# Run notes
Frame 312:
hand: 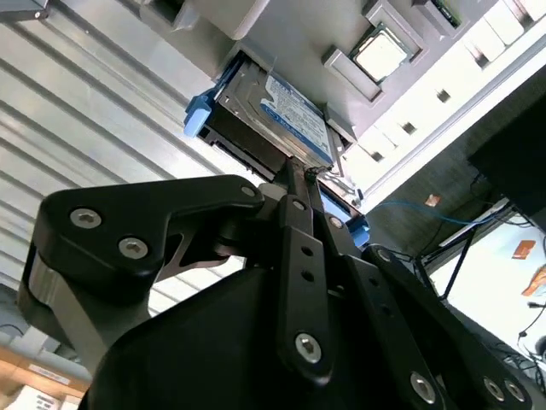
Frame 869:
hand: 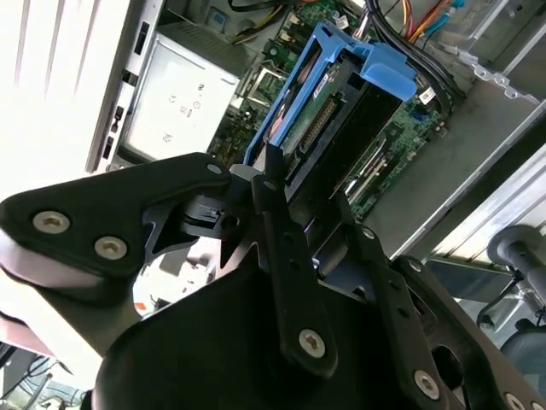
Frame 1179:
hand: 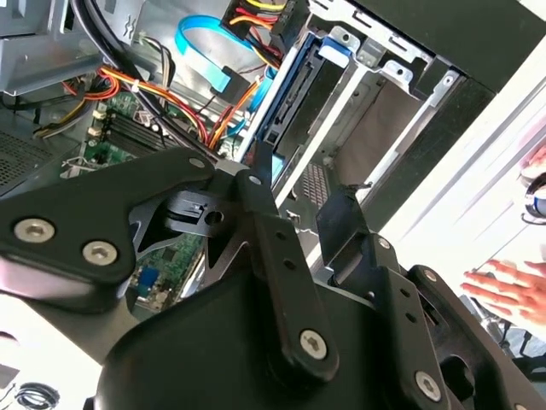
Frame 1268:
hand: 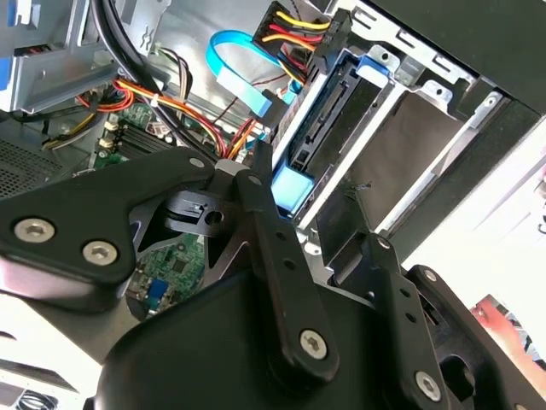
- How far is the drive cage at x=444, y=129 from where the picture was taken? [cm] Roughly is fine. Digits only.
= 21
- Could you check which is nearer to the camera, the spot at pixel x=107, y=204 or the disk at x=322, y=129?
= spot at pixel x=107, y=204
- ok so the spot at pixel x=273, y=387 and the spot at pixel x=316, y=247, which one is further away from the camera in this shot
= spot at pixel x=316, y=247
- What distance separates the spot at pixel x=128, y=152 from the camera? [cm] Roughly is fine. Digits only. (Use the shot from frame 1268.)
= 35
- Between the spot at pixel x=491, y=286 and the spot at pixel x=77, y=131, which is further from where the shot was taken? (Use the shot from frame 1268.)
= spot at pixel x=491, y=286
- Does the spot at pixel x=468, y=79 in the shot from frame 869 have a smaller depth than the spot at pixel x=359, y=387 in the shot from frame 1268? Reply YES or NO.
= NO
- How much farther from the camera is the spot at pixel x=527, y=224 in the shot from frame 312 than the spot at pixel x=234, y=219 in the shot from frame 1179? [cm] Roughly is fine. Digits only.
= 104
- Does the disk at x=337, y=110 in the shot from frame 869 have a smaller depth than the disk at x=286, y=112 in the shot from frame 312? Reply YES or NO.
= YES
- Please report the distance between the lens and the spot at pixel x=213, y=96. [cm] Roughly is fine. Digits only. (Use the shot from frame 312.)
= 17
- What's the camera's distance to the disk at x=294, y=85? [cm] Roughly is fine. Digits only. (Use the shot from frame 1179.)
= 20
